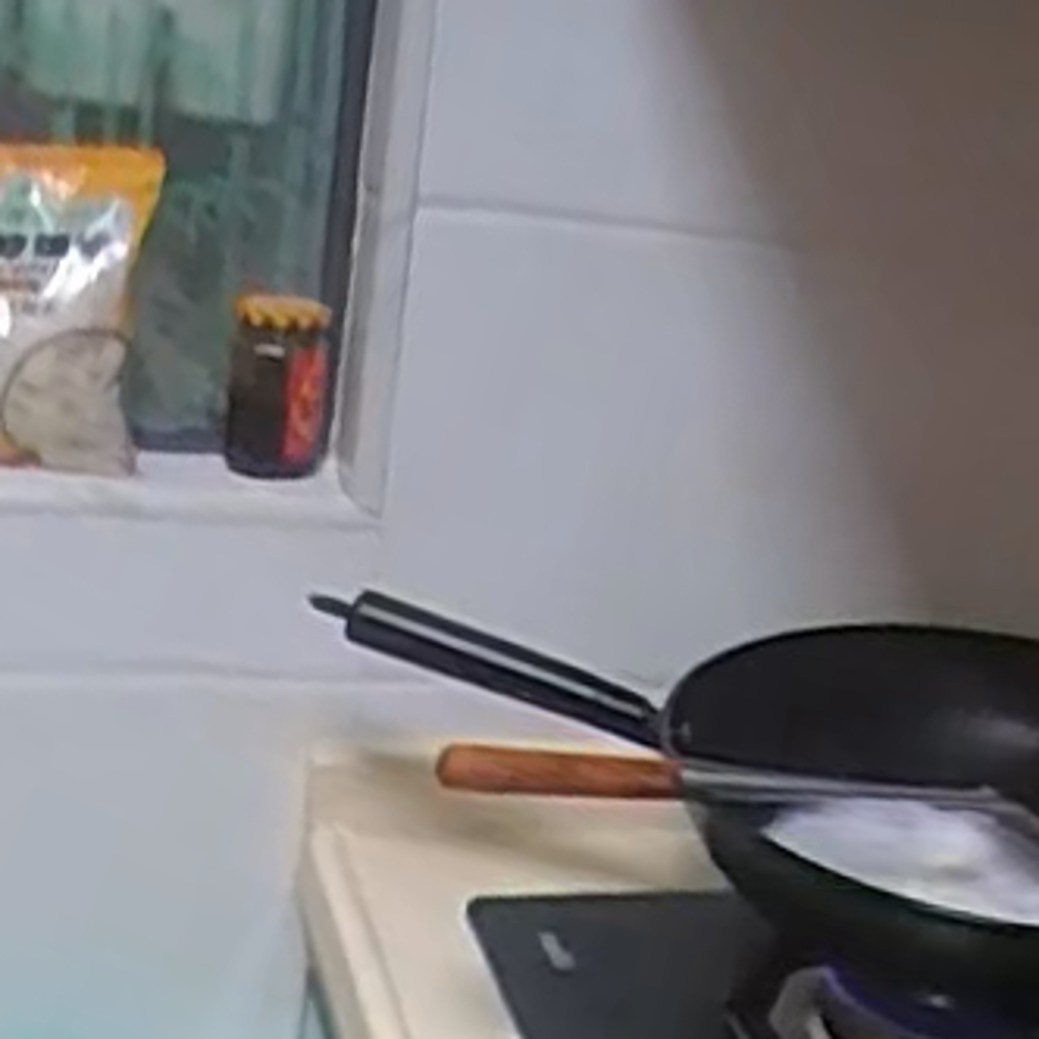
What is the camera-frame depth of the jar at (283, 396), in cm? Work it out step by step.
Edges: (285, 293), (271, 479)
Real size across the line of sight ~ 12.4 cm
Size in the image = sqrt((285 - 271)**2 + (479 - 293)**2) = 187 px
Focal length ~ 1800 px
Depth = focal length * real size / size in the image = 1800 * 12.4 / 187 = 119.4 cm
